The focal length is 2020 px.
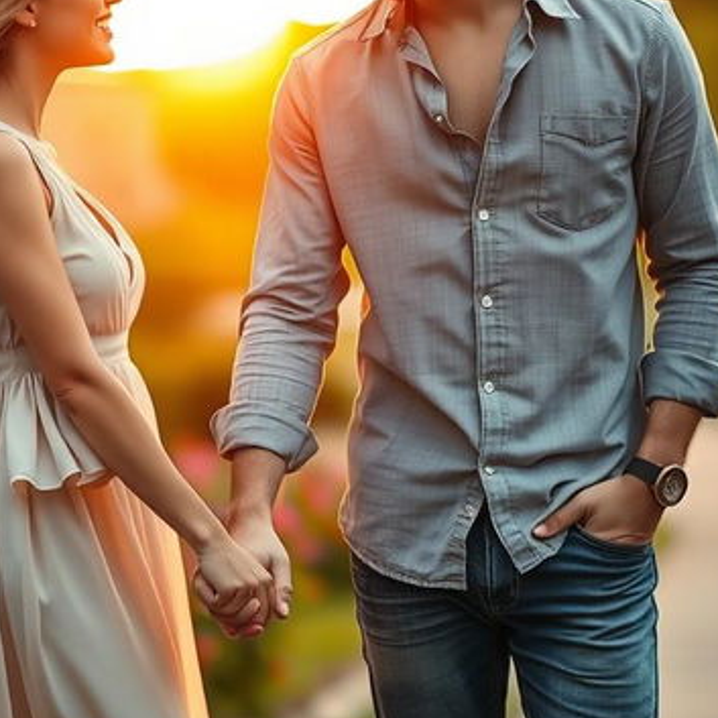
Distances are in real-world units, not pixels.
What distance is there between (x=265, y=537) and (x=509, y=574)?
39 centimetres

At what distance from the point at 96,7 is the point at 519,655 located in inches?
46.7

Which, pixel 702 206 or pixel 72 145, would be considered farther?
pixel 72 145

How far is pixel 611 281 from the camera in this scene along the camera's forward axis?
9.81 feet

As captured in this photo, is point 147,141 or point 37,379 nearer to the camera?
point 37,379

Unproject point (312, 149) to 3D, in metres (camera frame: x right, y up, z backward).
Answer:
(-0.07, 0.33, -3.17)

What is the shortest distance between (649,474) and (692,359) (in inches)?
7.5

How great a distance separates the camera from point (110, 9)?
3194mm

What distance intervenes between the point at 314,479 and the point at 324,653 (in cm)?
194

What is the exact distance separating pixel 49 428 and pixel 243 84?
1551 inches

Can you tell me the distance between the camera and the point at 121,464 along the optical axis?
2989 millimetres

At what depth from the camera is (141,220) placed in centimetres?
2451

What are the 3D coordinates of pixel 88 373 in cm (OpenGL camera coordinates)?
(-40, -2, -296)

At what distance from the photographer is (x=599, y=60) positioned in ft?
9.79

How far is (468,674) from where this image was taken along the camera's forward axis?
10.0 feet

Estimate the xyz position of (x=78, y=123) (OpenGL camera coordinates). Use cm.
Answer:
(-347, 292, -2483)

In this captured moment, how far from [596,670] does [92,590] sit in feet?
2.49

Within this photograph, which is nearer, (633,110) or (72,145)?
(633,110)

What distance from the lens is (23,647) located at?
2997mm

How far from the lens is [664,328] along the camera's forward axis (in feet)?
10.00

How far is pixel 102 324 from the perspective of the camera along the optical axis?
122 inches
